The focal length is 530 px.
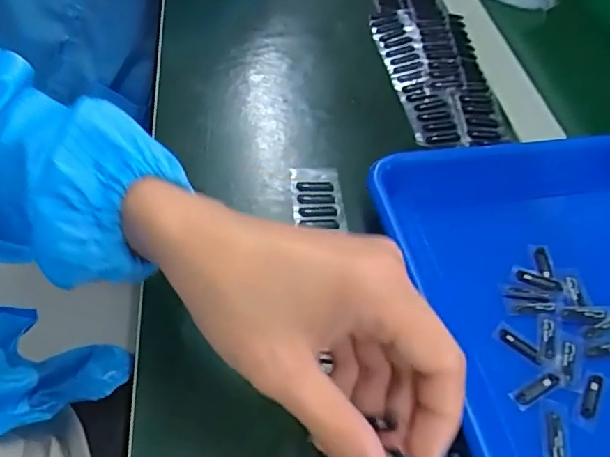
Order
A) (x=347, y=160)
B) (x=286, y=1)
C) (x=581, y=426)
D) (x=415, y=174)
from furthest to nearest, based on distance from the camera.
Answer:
(x=286, y=1) → (x=347, y=160) → (x=415, y=174) → (x=581, y=426)

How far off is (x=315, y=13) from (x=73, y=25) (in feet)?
1.287

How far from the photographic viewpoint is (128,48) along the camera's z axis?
30.09 inches

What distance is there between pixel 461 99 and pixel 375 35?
0.429 feet

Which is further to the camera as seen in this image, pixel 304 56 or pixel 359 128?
pixel 304 56

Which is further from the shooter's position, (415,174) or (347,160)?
(347,160)

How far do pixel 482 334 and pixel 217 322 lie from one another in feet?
0.631

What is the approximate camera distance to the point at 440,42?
519 millimetres

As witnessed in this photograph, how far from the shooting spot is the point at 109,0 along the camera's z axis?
2.348 feet

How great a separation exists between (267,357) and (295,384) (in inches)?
0.60

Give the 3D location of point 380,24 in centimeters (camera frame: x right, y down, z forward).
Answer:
(7.8, -21.4, 56.3)

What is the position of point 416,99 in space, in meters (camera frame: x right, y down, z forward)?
(0.098, -0.115, 0.479)

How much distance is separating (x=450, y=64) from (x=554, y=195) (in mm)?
157

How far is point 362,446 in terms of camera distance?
0.676 ft

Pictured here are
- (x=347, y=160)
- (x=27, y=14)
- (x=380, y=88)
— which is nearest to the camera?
(x=347, y=160)

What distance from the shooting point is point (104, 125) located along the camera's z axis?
0.812 ft

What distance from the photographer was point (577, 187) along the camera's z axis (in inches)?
16.67

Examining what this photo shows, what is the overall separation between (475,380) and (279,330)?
16.7 cm

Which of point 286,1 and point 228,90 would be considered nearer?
point 228,90

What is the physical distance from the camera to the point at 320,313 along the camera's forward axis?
0.652 feet

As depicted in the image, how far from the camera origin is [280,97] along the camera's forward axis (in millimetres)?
460

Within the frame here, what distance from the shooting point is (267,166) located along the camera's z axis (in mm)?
413

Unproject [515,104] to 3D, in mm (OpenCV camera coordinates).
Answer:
(231, -136, 602)
